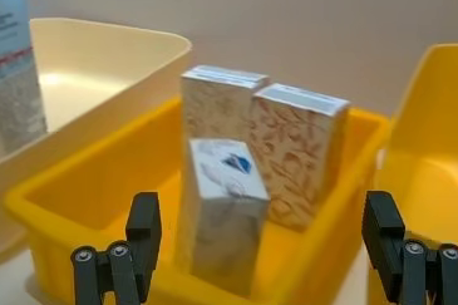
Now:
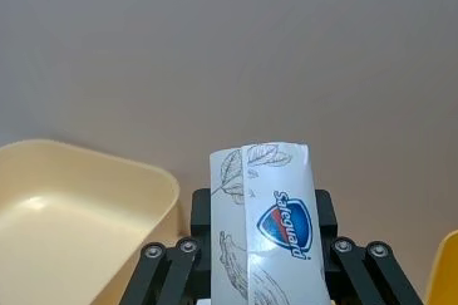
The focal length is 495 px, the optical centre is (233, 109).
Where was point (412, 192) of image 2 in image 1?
[402, 18]
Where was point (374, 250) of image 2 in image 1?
on the gripper
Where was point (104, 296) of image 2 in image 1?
[128, 96]
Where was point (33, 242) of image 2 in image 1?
[48, 103]
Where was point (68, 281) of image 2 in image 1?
hidden
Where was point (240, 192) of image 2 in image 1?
out of view
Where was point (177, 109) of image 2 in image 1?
out of view
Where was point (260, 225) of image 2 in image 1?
out of view
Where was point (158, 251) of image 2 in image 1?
on the gripper
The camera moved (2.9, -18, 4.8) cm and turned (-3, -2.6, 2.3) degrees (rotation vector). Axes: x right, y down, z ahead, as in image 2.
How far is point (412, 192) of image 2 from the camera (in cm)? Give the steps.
In image 1: (402, 18)
Lens distortion: small
Without the rotation = (402, 18) rotated by (3, 2.6, -2.3) degrees = (425, -18)
Disparity in y = -18 - 192 = -210 px
Pixels from centre = -18 - 109 = -127 px
Depth = (focal length × move down - pixels from centre × move ahead) / disparity = (495 × (-18) - (-127) × 4.8) / (-210) = (-8910 - (-609.6)) / (-210) = -8300.4 / (-210) = 39.5 cm
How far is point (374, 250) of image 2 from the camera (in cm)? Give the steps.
In image 1: it moves with the camera, so can't triangulate
Depth ≈ 14.7 cm
